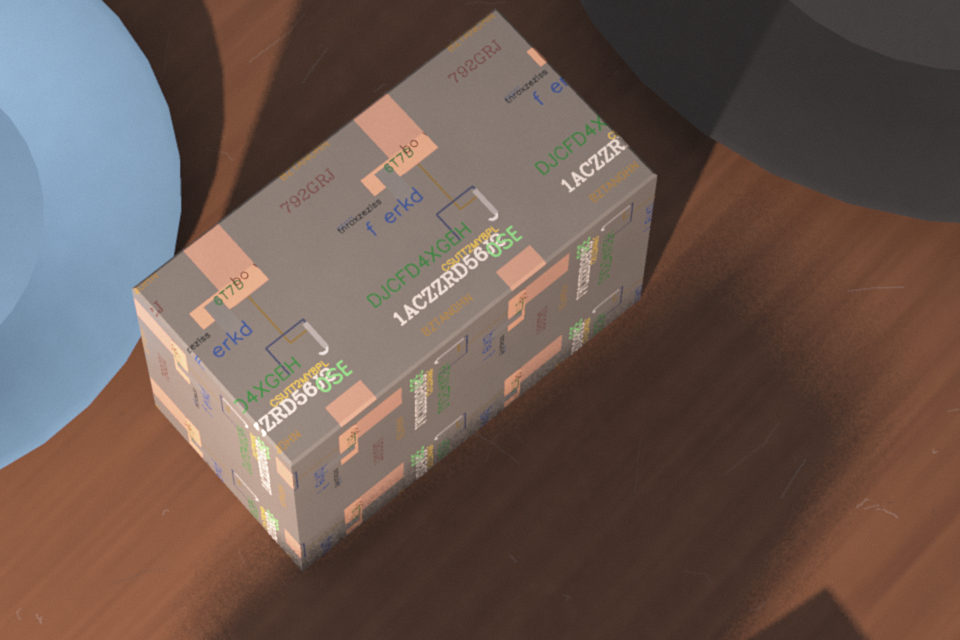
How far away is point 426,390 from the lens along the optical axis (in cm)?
91.0

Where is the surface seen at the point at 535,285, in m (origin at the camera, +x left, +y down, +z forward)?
(-0.014, -0.009, 0.907)

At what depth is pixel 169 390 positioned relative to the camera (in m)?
0.942

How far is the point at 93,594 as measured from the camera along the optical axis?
3.127ft

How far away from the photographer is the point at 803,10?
3.330 feet

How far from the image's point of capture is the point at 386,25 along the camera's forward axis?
1.016 metres

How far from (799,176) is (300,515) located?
6.74 inches

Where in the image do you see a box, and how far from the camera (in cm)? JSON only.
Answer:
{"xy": [397, 287], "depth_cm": 89.6}

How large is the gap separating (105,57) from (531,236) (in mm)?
157

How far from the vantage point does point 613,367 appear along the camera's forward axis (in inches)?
38.53

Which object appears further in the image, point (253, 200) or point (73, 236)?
point (73, 236)

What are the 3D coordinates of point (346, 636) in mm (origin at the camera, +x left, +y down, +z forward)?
(35, 83, 950)

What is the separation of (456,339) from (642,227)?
0.069m

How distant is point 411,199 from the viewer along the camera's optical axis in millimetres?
905

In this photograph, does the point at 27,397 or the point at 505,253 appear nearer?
the point at 505,253

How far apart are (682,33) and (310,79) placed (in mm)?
105

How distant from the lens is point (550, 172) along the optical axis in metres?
0.908
